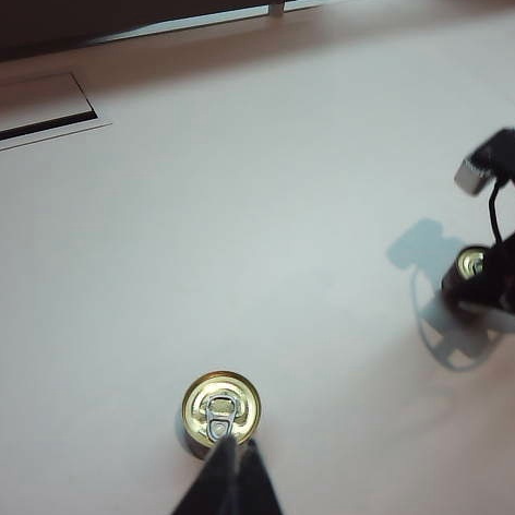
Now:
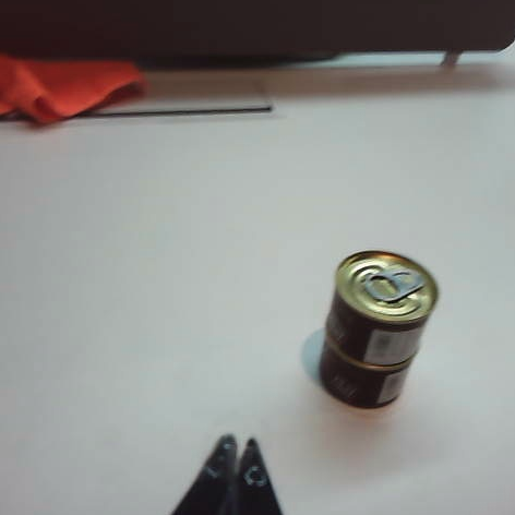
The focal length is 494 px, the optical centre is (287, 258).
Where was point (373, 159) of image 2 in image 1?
[209, 174]
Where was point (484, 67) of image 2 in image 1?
[312, 11]
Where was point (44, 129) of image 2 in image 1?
out of view
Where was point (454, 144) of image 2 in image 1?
[286, 137]
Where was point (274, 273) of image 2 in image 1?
[126, 350]
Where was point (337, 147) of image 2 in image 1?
[172, 162]
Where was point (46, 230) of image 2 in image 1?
out of view
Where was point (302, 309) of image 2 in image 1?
[157, 387]
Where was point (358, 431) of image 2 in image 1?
hidden
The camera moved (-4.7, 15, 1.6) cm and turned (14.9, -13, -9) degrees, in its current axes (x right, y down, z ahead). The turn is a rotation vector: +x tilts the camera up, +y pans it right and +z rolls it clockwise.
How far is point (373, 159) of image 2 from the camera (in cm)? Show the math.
In image 1: (209, 174)
Lens distortion: small
Without the rotation = (209, 174) rotated by (-14.9, 13, 9) degrees = (326, 301)
Parallax in y = 301 - 159 = 142 px
Pixels from centre = 301 - 258 = 43 px
Depth = (focal length · move down - pixels from centre · move ahead) / parallax = (494 · 15 - 43 · 1.6) / 142 = (7410 - 68.8) / 142 = 7341.2 / 142 = 51.7 cm
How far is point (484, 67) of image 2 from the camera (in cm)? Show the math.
In image 1: (312, 11)
Lens distortion: small
Without the rotation = (312, 11) rotated by (-14.9, 13, 9) degrees = (448, 164)
Parallax in y = 164 - 67 = 97 px
Pixels from centre = 164 - 258 = -94 px
Depth = (focal length · move down - pixels from centre · move ahead) / parallax = (494 · 15 - (-94) · 1.6) / 97 = (7410 - (-150.4)) / 97 = 7560.4 / 97 = 77.9 cm
